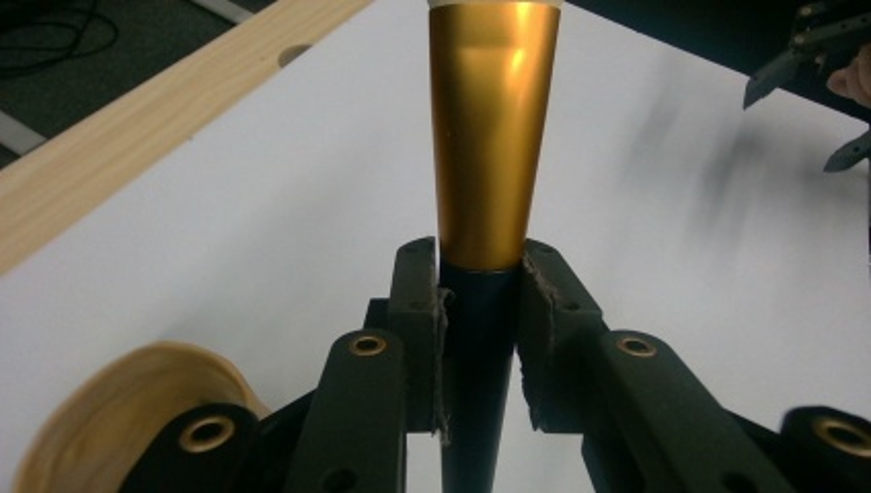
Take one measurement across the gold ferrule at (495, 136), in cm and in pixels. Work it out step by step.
Physical size ≈ 2.0 cm
Endpoints: (434, 136), (541, 136)
Size in the image = 541 − 434 = 107 px
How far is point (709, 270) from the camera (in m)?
0.331
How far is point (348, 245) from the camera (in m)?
0.299
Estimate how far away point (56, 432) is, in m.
0.155
